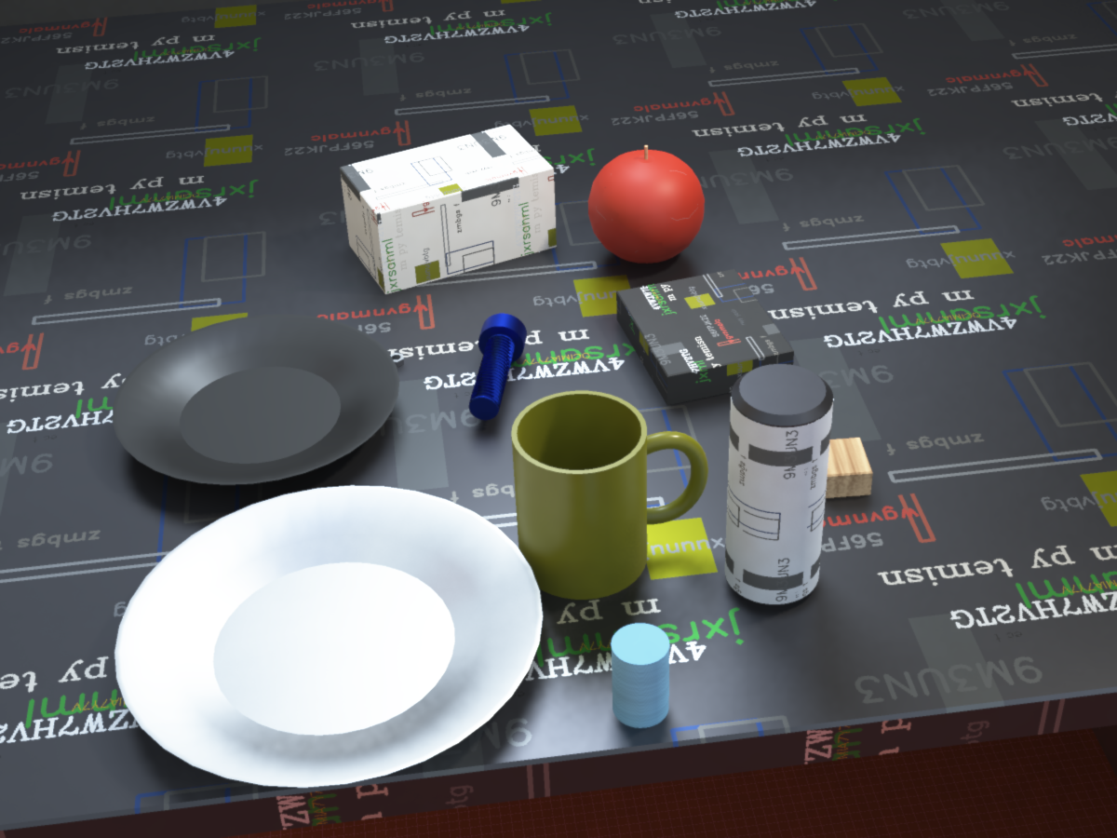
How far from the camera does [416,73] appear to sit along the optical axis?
149.0 cm

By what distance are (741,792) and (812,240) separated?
0.761 meters

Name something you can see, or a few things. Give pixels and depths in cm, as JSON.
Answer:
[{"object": "mug", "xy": [595, 507], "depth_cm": 90.5}, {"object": "bolt", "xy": [496, 362], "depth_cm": 109.0}]

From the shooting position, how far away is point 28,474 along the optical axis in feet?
3.453

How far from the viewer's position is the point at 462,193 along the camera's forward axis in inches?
46.61

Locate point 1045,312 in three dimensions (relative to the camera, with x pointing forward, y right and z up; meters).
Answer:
(1.158, 0.337, 0.074)

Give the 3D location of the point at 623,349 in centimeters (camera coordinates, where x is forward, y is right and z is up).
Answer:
(113.9, 4.4, 4.7)

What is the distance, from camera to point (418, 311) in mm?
1185

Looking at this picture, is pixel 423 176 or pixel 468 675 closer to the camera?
pixel 468 675

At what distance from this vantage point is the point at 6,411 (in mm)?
1107

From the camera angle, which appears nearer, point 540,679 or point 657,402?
point 540,679

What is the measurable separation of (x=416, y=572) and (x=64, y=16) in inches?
35.02

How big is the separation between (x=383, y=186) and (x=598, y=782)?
0.502 meters

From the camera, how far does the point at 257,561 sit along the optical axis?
3.170ft

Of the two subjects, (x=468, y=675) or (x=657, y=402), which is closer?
(x=468, y=675)

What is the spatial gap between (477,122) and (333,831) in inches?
31.05

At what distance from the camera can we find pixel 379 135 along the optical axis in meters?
1.398

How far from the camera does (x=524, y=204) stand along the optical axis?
121.3 cm
